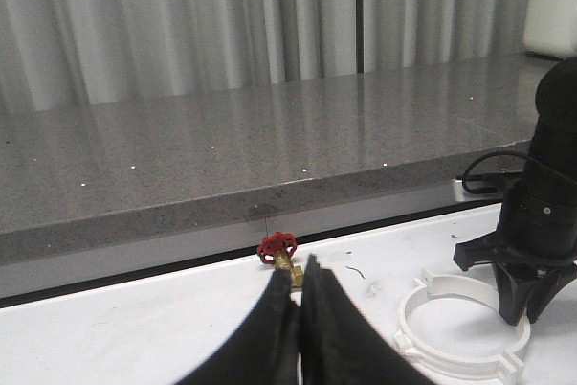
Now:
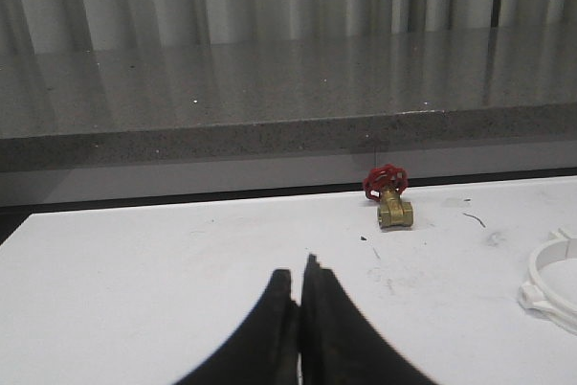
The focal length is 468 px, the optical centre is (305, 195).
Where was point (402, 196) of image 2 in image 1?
[293, 258]
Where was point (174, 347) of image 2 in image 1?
out of view
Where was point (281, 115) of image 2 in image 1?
[173, 195]
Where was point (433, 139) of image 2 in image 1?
[315, 202]
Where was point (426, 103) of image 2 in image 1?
[305, 171]
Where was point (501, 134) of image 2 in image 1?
[370, 191]
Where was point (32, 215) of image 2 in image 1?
out of view
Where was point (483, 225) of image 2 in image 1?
[363, 277]
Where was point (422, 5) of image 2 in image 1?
[295, 56]
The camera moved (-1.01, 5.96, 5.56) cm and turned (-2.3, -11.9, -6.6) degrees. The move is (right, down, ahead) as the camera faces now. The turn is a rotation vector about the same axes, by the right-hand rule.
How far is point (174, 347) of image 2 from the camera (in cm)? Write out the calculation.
Match in image 1: out of view, so can't triangulate
Depth: about 35.9 cm
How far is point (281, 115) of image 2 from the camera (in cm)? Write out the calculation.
Match in image 1: (173, 195)
Lens distortion: small
With the camera's turn undone = (173, 195) rotated by (2.3, 11.9, 6.6) degrees = (275, 167)
Disparity in y = 167 - 115 = 52 px
Pixels from centre = 167 - 195 = -28 px
Depth = (focal length * move down - pixels from centre * move ahead) / disparity = (468 * 5.96 - (-28) * 5.56) / 52 = (2789.28 - (-155.68)) / 52 = 2944.96 / 52 = 56.6 cm
